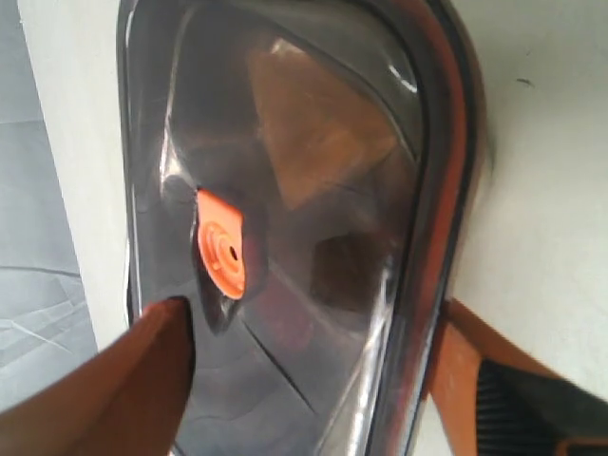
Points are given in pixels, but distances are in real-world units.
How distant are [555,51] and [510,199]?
48 mm

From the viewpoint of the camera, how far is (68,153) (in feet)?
1.663

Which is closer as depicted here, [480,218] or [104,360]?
[104,360]

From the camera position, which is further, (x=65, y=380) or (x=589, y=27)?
(x=589, y=27)

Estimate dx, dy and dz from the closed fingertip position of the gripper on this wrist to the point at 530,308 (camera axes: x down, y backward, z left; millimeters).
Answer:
(3, -44, -77)

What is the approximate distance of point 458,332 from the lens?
0.096 metres

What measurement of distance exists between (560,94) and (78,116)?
1.450ft

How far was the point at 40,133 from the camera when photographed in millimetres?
601

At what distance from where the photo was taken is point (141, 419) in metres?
0.086

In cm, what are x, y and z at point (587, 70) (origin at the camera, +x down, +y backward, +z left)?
(-3.9, -13.5, -8.1)

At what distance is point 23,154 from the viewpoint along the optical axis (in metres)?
0.589

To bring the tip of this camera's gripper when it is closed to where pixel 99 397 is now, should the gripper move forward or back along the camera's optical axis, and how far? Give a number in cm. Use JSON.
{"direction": "back", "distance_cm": 4.6}

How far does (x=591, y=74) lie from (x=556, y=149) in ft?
0.076

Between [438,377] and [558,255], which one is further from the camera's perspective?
[558,255]

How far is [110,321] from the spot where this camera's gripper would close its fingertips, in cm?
45.9

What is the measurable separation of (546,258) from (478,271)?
2.6 cm

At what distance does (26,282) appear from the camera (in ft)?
1.955

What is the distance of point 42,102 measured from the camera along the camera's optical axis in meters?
0.541

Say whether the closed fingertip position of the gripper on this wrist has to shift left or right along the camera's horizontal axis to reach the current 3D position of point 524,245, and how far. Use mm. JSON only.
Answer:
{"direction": "right", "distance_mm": 73}

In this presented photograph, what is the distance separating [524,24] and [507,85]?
0.061ft

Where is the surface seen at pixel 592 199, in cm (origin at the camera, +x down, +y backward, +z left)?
(-0.2, -14.1, -8.6)

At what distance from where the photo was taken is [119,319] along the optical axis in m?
0.493

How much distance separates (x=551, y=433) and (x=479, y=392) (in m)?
0.024

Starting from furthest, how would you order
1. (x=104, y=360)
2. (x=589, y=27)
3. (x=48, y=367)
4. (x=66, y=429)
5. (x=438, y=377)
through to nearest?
(x=48, y=367) → (x=589, y=27) → (x=438, y=377) → (x=104, y=360) → (x=66, y=429)

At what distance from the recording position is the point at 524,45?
5.73 inches

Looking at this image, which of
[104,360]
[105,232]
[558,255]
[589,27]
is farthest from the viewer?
[105,232]

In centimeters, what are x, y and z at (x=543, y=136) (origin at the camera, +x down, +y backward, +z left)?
(-2.2, -14.7, -7.5)
